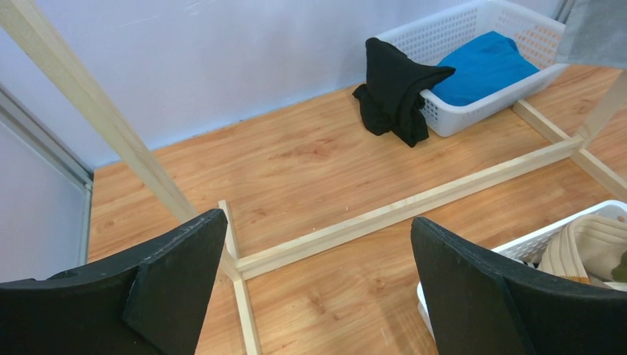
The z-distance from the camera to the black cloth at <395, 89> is 54 centimetres.
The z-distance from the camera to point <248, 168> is 60 centimetres.
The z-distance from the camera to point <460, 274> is 10 centimetres.
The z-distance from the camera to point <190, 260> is 11 centimetres.
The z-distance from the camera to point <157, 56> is 55 centimetres.
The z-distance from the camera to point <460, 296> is 10 centimetres.
